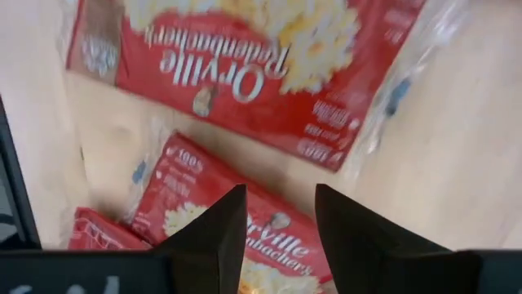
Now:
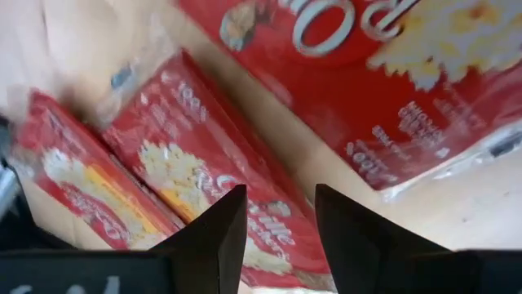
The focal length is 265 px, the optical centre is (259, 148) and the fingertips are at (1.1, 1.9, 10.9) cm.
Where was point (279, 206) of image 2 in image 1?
[280, 218]
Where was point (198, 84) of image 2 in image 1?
[192, 147]
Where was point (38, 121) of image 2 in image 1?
[81, 234]
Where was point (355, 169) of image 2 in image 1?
[314, 162]
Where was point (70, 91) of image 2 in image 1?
[102, 202]
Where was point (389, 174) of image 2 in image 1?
[334, 154]
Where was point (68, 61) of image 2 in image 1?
[99, 178]
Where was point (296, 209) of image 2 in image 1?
[296, 217]
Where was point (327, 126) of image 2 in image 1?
[280, 138]
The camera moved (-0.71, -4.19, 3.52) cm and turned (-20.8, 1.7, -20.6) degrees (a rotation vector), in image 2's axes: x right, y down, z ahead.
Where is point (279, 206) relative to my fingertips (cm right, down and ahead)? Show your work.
In image 1: (280, 218)
Lens distortion: small
With the camera's turn undone = (280, 218) rotated by (20.8, -1.7, 20.6) degrees = (263, 124)
Parallax in y = 124 - 206 = -82 px
Pixels from centre = 124 - 148 = -24 px
Depth = (focal length * move down - pixels from centre * move ahead) / parallax = (265 * (-4.19) - (-24) * 3.52) / (-82) = (-1110.35 - (-84.48)) / (-82) = -1025.87 / (-82) = 12.5 cm
Right of the camera = (x - centre x) * depth / focal length = (279 - 259) * 12.5 / 265 = 0.9 cm
Down from the camera = (y - centre y) * depth / focal length = (206 - 148) * 12.5 / 265 = 2.7 cm
Offset = (right, down, depth) - fingertips = (0.9, 2.7, 12.5) - (1.1, 1.9, 10.9) = (-0.2, 0.8, 1.6) cm
Between the fingers? maybe
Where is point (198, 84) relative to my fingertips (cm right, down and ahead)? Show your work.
In image 1: (192, 147)
Lens distortion: small
With the camera's turn undone = (192, 147) rotated by (20.8, -1.7, 20.6) degrees = (201, 19)
Parallax in y = 19 - 84 = -65 px
Pixels from centre = 19 - 148 = -129 px
Depth = (focal length * move down - pixels from centre * move ahead) / parallax = (265 * (-4.19) - (-129) * 3.52) / (-65) = (-1110.35 - (-454.08)) / (-65) = -656.27 / (-65) = 10.1 cm
Right of the camera = (x - centre x) * depth / focal length = (198 - 259) * 10.1 / 265 = -2.3 cm
Down from the camera = (y - centre y) * depth / focal length = (84 - 148) * 10.1 / 265 = -2.4 cm
Offset = (right, down, depth) - fingertips = (-2.3, -2.4, 10.1) - (1.1, 1.9, 10.9) = (-3.4, -4.3, -0.8) cm
Between the fingers? no
